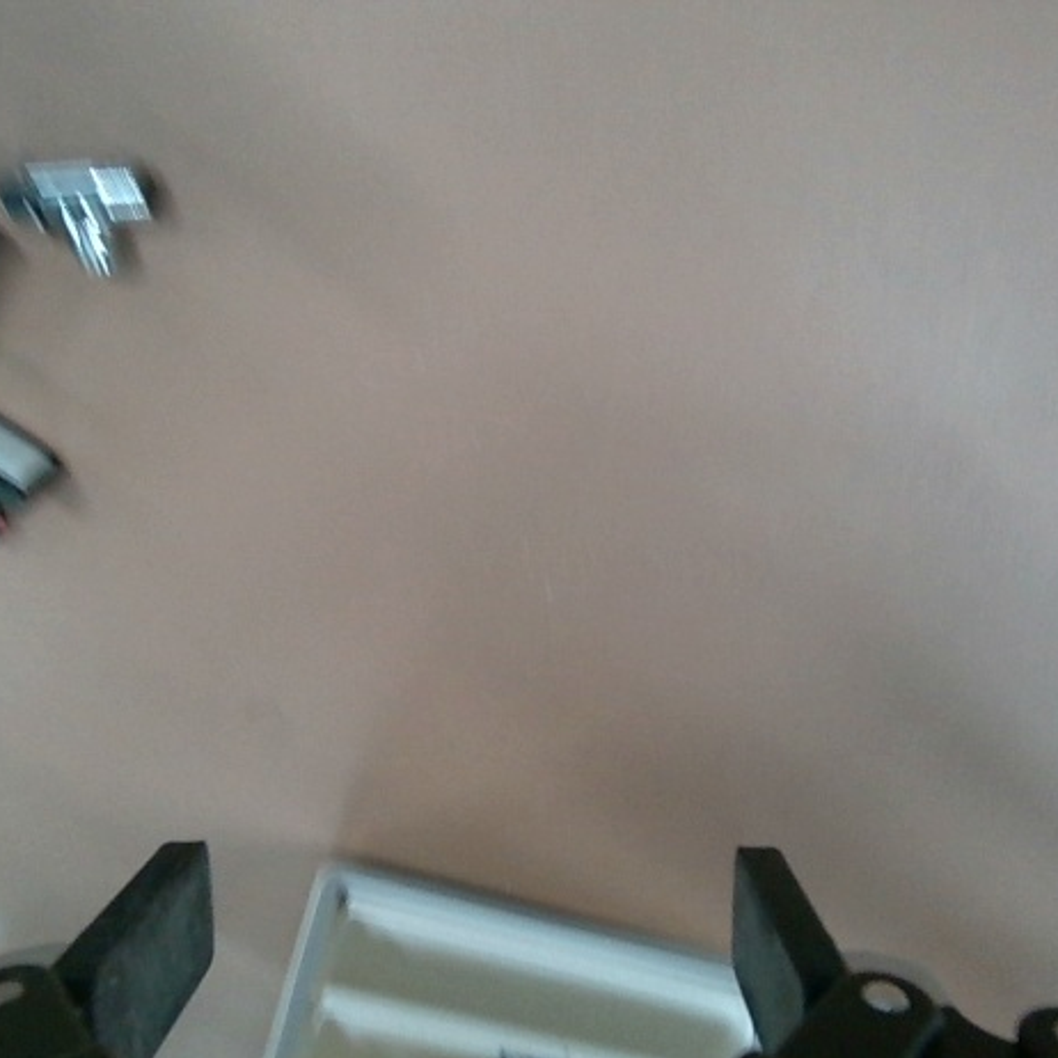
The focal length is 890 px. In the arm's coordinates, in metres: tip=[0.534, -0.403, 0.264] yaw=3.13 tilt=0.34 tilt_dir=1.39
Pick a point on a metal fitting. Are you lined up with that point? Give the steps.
Metal fitting: at (74, 200)
Where the gripper would land: (536, 458)
Offset right in the picture ≈ -0.182 m
Offset up in the picture ≈ 0.116 m
Picture right, in the arm's axes = (cos(yaw), sin(yaw)) = (cos(3.13), sin(3.13)) = (-1.000, 0.012)
Picture up, in the arm's axes = (-sin(yaw), cos(yaw)) = (-0.012, -1.000)
Move = offset right × picture right + offset up × picture up = -0.182 × (-1.000, 0.012) + 0.116 × (-0.012, -1.000) = (0.181, -0.118) m
Target = tip + move = (0.534, -0.403) + (0.181, -0.118) = (0.715, -0.521) m
Distance to move = √(0.181² + (-0.118)²) = 0.216 m
Lined up (within 0.02 m)? 0.216 ≥ 0.02, so no
